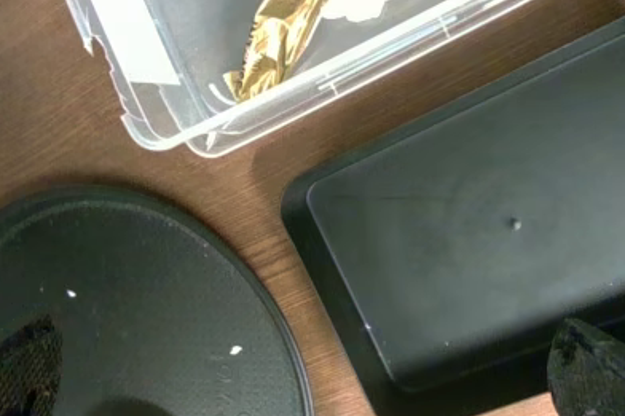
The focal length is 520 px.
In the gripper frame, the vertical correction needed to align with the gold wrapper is 0.01 metres up.
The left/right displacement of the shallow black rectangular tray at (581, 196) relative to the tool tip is 0.18 metres to the right.
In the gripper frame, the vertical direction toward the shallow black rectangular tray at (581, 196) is down.
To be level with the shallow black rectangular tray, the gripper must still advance 0.22 metres.
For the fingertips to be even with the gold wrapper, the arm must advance 0.27 metres.
